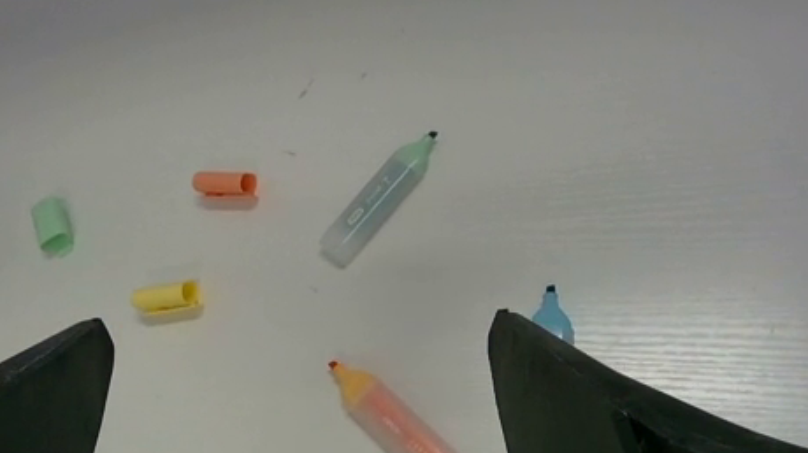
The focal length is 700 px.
Query: To stop the green cap at (48, 215) from being pushed sideways into the translucent pen at (403, 171), which side of the green cap at (48, 215) should a stopper go on, right or left, as the camera sees it?
a) left b) right
Result: b
Query: In the camera view, which side of the orange cap at (208, 183), right or left, faces away from the gripper?
a) left b) right
Result: a
Query: Which way, left or right in the camera's view, would the green cap at (48, 215) move if kicked on the side turned away from the translucent pen at (403, 171)?
a) right b) left
Result: a
